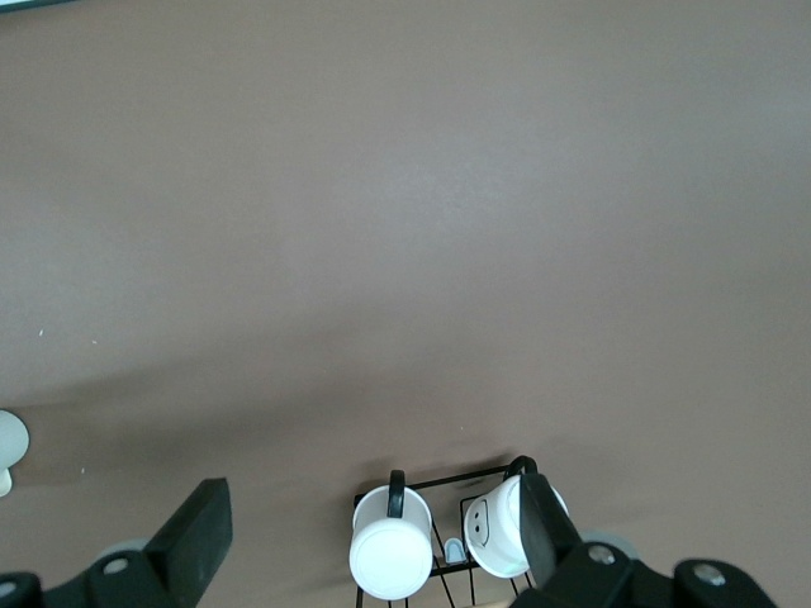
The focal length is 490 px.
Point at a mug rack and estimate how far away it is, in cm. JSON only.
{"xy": [483, 474], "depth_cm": 64.7}
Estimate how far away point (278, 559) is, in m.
0.653
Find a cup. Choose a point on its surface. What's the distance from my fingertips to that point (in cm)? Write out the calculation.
Where the fingertips would meet: at (376, 484), depth ≈ 16.4 cm
Cup: at (389, 551), depth ≈ 50.8 cm
Forward = object depth - fingertip depth = 50.8 - 16.4 = 34.4 cm
Right of the fingertips ≈ -0.9 cm
Down from the fingertips ≈ 19.6 cm
Straight-line distance = √(forward² + right² + down²) = √(34.4² + (-0.9)² + 19.6²) = 39.6 cm
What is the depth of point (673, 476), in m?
0.661
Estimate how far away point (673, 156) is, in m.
0.608
